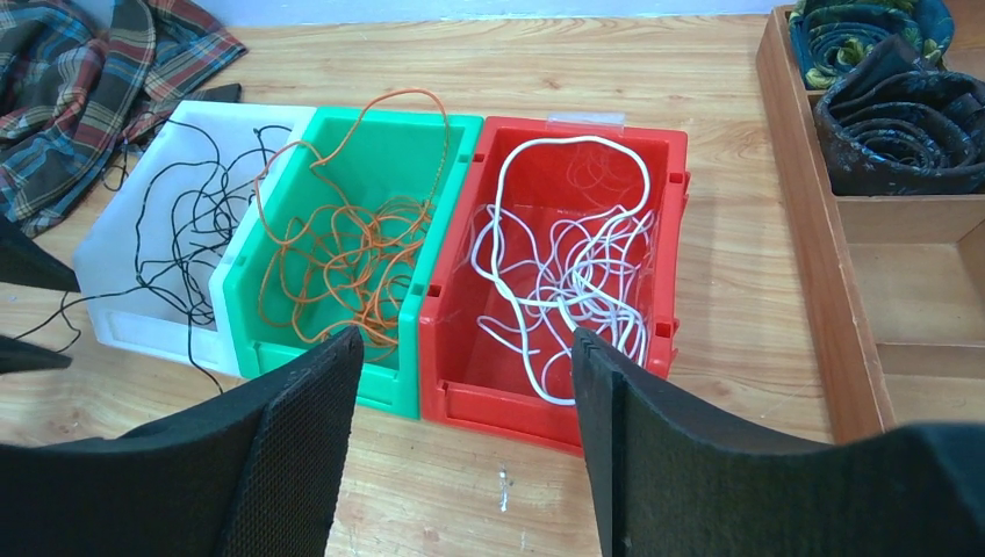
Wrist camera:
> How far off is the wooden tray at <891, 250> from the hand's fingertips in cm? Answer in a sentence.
The fingertips are 29.9 centimetres from the wooden tray at <891, 250>.
